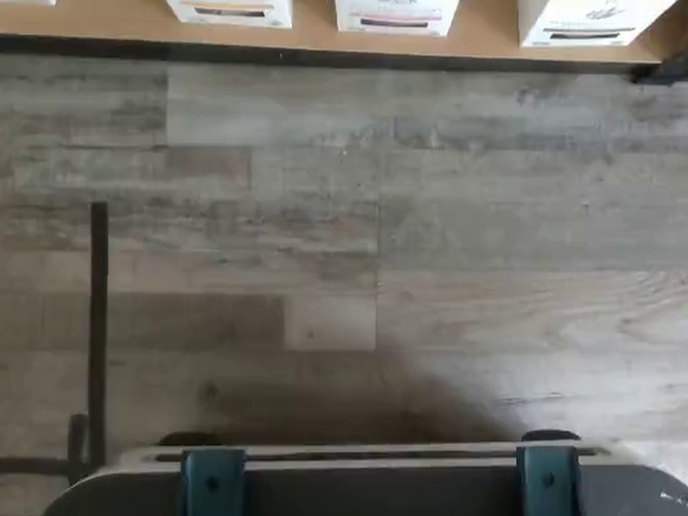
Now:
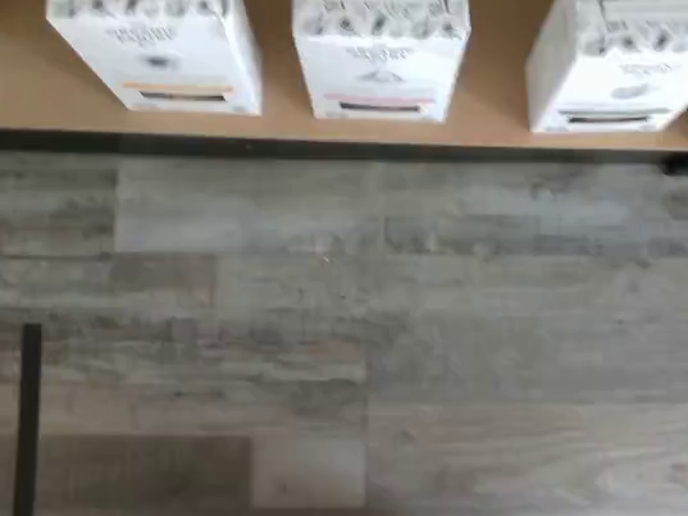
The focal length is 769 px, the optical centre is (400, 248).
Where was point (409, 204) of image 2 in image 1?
[414, 106]
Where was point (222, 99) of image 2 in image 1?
[262, 15]
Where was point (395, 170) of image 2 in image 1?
[402, 77]
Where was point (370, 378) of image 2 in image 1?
[381, 250]
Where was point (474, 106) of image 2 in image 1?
[473, 23]
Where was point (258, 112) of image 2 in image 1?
[290, 25]
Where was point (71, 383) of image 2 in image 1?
[135, 251]
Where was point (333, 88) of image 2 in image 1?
[358, 8]
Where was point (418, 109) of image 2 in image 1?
[426, 25]
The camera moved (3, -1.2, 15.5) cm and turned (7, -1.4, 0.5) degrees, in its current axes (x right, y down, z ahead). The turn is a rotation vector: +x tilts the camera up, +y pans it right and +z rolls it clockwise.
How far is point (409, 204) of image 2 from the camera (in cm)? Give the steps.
Same point in image 1: (414, 106)
Lens distortion: small
Without the rotation = (414, 106) rotated by (-7, 1.4, -0.5) degrees = (432, 201)
Shift in x = 432 - 409 = 23 px
Pixels from centre = 432 - 400 = 32 px
Depth = (focal length * move right - pixels from centre * move ahead) / shift = (769 * 3 - 32 * 15.5) / 23 = (2307 - 496) / 23 = 1811 / 23 = 78.7 cm
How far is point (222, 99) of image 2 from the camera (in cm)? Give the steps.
Same point in image 1: (262, 15)
Lens distortion: small
Without the rotation = (262, 15) rotated by (-7, 1.4, -0.5) degrees = (283, 116)
Shift in x = 283 - 222 = 61 px
Pixels from centre = 283 - 400 = -117 px
Depth = (focal length * move right - pixels from centre * move ahead) / shift = (769 * 3 - (-117) * 15.5) / 61 = (2307 - (-1813.5)) / 61 = 4120.5 / 61 = 67.5 cm
